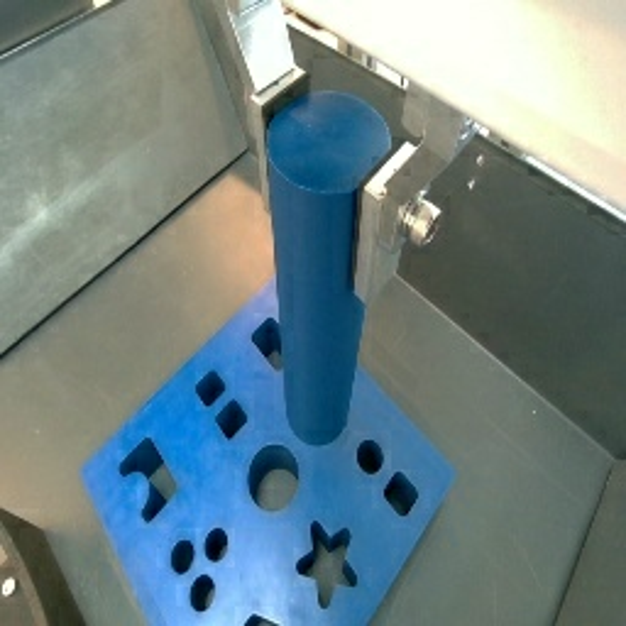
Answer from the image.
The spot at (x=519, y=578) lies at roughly 32 centimeters from the camera.
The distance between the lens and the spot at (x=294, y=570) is 28 centimeters.
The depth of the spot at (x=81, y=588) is 33 centimeters.
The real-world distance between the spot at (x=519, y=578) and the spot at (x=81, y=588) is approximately 38 centimeters.
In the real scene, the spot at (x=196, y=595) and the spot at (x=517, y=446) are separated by 31 centimeters, point to point.
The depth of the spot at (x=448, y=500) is 35 centimeters.
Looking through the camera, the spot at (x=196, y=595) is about 29 centimeters away.
